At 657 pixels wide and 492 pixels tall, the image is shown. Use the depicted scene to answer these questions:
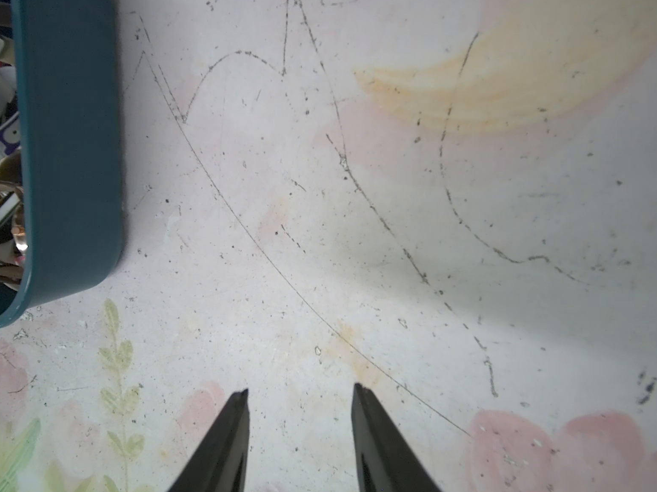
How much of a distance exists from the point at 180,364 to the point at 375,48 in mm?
219

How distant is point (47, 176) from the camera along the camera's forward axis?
13.1 centimetres

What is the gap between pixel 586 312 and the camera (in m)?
0.143

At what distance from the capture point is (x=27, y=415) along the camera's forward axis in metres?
0.230

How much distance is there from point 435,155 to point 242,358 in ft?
0.519

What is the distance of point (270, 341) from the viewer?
17.6 cm

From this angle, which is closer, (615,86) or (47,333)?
(615,86)

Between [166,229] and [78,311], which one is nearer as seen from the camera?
[166,229]

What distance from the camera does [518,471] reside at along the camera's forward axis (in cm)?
15.3

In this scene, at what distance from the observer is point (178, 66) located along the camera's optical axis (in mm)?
176

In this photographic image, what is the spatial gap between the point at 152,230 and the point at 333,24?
0.540 feet

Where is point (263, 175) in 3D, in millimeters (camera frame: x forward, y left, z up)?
(169, 40, 40)

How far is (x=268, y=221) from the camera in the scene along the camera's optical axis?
17.1 centimetres

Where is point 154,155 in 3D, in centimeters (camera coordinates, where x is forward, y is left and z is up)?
(18.4, 12.0, 5.8)

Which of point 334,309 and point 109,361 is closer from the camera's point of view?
point 334,309

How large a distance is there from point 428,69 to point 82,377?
315 millimetres

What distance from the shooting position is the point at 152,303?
19.3cm

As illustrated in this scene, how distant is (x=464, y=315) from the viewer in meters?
0.153

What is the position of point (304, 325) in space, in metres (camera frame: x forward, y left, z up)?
(0.171, 0.015, -0.044)

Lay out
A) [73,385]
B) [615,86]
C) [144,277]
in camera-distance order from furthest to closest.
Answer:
[73,385], [144,277], [615,86]

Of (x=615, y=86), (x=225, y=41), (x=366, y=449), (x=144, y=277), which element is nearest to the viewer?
(x=366, y=449)

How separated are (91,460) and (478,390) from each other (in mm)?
294

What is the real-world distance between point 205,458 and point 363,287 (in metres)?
0.112
